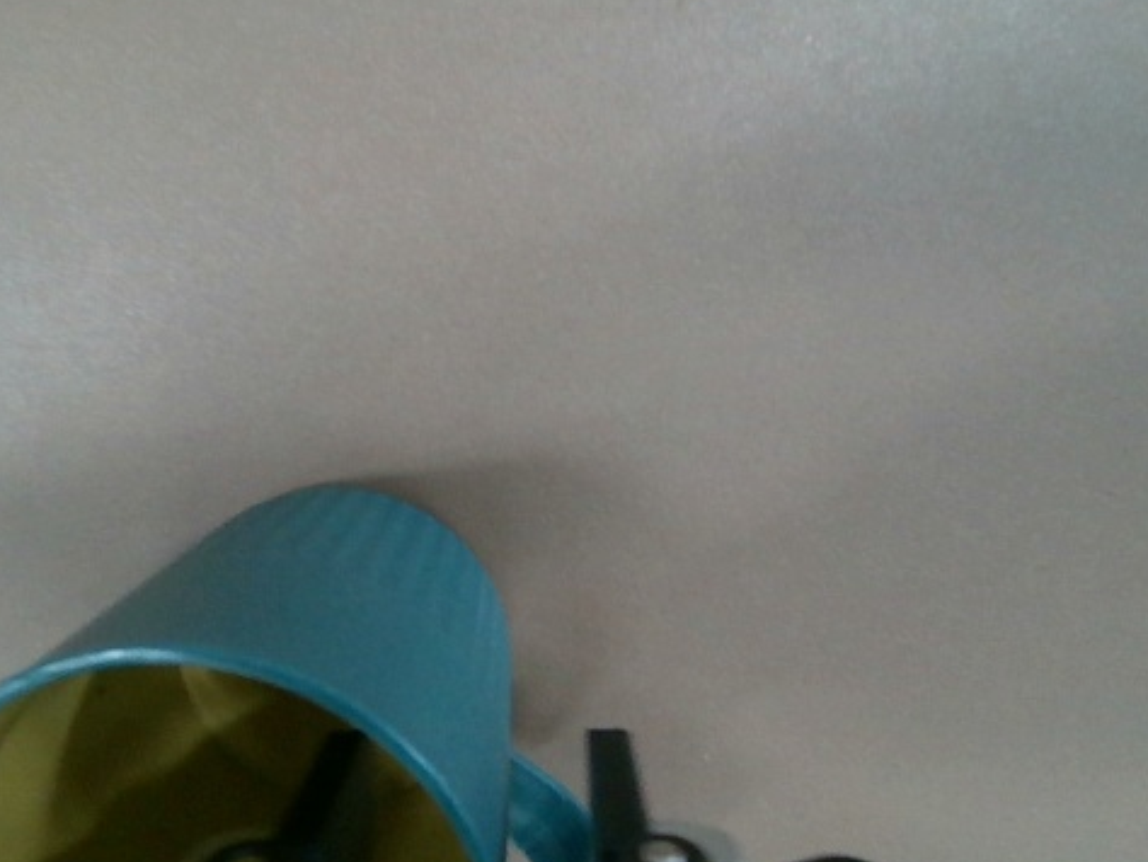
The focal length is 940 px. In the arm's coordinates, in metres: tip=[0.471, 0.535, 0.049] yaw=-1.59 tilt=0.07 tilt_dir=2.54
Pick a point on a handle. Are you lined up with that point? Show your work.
Handle: at (550, 826)
Going straight down, the gripper lands at: (496, 668)
Error right in the picture ~ 0.013 m
Error up in the picture ~ -0.005 m
Picture right, in the arm's axes = (cos(yaw), sin(yaw)) = (cos(-1.59), sin(-1.59)) = (-0.019, -1.000)
Picture up, in the arm's axes = (-sin(yaw), cos(yaw)) = (1.000, -0.019)
Move = error right * picture right + error up * picture up = 0.013 * (-0.019, -1.000) + (-0.005) * (1.000, -0.019) = (-0.005, -0.013) m
Goal = tip + move = (0.471, 0.535) + (-0.005, -0.013) = (0.466, 0.522) m
Length of the move = sqrt((-0.005)**2 + (-0.013)**2) = 0.014 m
Lined up (within 0.02 m)? 0.014 < 0.02, so yes
